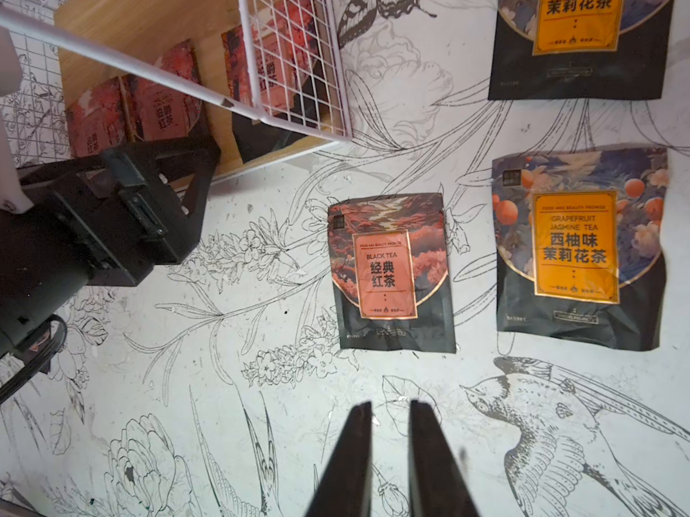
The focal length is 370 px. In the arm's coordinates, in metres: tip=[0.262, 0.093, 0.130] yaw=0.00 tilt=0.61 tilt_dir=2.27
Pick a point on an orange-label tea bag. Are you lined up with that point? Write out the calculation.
Orange-label tea bag: at (381, 250)
Going straight down, the gripper lands at: (481, 313)
Offset right in the picture: about -0.061 m
Offset up in the picture: about 0.031 m
Picture right, in the arm's axes = (cos(yaw), sin(yaw)) = (cos(0.00), sin(0.00)) = (1.000, 0.000)
Picture up, in the arm's axes = (-sin(yaw), cos(yaw)) = (0.000, 1.000)
Move = offset right * picture right + offset up * picture up = -0.061 * (1.000, 0.000) + 0.031 * (0.000, 1.000) = (-0.061, 0.031) m
Goal = tip + move = (0.262, 0.093) + (-0.061, 0.031) = (0.201, 0.124) m
Length of the move = sqrt((-0.061)^2 + 0.031^2) = 0.068 m
Lined up (within 0.02 m)? 0.068 >= 0.02, so no
